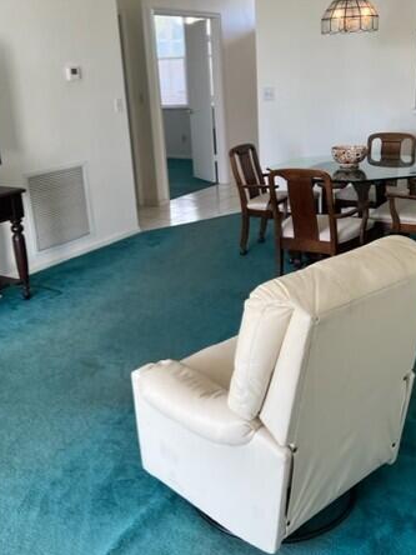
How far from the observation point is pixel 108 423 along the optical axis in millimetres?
2553

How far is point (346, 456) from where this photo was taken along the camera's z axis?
1.81 m

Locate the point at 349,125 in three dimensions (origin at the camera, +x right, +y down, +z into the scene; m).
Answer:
(1.38, -1.48, 5.50)

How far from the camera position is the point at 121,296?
3.94 meters

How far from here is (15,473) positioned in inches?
90.0

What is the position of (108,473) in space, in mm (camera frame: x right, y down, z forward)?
(-373, 730, 2241)

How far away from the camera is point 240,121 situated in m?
7.64

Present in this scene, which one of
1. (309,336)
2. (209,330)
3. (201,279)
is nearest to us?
(309,336)

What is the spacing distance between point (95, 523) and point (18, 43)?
3388 millimetres

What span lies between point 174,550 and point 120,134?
3917 mm

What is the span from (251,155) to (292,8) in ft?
6.13

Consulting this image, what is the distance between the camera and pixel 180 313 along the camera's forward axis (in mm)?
3618

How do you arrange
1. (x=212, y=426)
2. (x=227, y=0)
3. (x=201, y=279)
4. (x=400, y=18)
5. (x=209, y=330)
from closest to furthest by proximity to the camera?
1. (x=212, y=426)
2. (x=209, y=330)
3. (x=201, y=279)
4. (x=400, y=18)
5. (x=227, y=0)

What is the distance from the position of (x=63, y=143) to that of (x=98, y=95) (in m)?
0.57

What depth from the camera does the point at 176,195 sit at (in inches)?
277

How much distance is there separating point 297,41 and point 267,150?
113 centimetres

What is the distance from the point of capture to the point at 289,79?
5.70 meters

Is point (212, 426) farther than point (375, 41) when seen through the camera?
No

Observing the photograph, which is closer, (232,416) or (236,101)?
(232,416)

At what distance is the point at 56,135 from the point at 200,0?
323 cm

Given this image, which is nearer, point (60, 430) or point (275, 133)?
point (60, 430)

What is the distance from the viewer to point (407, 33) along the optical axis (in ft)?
16.3

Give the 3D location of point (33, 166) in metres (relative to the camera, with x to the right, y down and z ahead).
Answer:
(-1.31, -0.83, 4.33)
